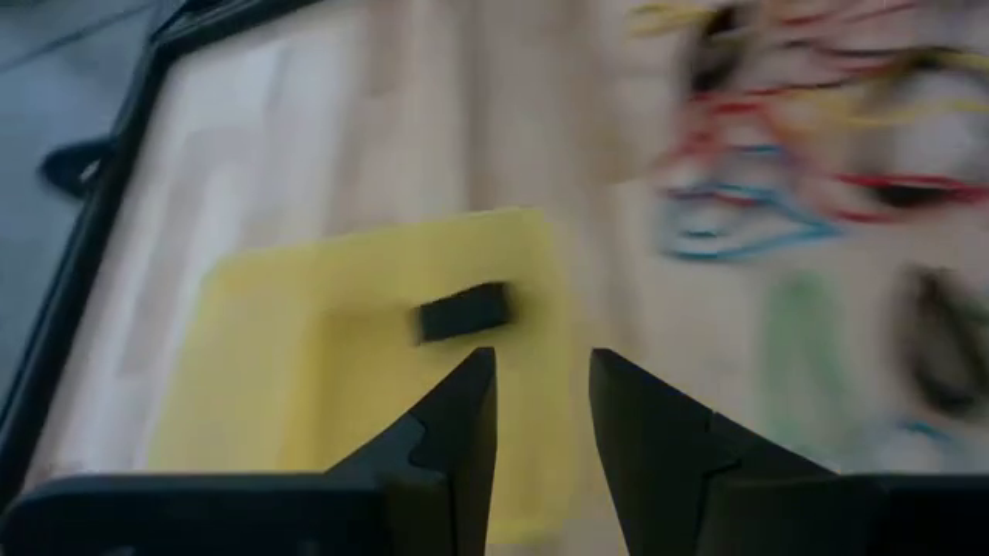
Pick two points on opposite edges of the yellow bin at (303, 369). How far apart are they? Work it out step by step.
True size: about 18.9 cm
Edge pixels: (196, 309), (573, 388)
Size in the image = sqrt((573 - 196)^2 + (388 - 309)^2) = 385 px
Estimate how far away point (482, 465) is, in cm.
8.1
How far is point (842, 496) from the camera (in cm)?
3.8
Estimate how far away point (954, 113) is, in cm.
22.9
